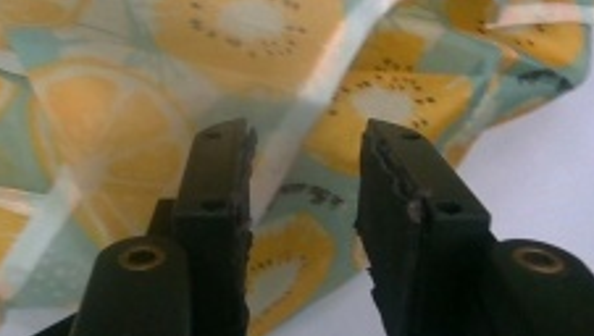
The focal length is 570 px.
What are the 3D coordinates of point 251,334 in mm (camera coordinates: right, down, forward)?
(-14, 50, 175)

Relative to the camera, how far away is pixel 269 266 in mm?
159

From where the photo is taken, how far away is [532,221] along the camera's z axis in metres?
0.245

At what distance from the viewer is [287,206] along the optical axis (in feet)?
0.504

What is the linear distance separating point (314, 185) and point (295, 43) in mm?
39

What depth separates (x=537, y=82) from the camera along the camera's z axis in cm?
18.1

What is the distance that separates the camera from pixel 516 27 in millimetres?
198

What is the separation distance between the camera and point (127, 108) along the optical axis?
120mm

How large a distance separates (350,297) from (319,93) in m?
0.094

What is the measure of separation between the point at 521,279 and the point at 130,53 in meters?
0.090

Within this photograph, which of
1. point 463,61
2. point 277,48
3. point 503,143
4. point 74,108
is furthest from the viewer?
point 503,143

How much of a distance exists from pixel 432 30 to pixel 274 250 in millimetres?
77

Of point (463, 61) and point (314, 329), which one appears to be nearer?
point (463, 61)

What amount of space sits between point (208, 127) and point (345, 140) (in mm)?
37

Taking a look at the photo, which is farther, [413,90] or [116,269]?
[413,90]

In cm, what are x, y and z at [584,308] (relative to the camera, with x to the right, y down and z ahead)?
(3.1, 1.5, 6.5)

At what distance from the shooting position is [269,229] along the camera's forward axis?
0.153 meters

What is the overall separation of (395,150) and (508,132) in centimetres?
17.3

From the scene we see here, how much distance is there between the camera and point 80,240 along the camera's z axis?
132 mm

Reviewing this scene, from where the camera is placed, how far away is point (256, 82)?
133mm

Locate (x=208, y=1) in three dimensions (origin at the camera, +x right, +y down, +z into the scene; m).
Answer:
(-0.022, -0.041, 0.137)

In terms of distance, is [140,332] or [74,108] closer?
[140,332]

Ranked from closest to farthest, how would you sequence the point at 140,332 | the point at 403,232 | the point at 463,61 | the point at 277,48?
1. the point at 140,332
2. the point at 403,232
3. the point at 277,48
4. the point at 463,61
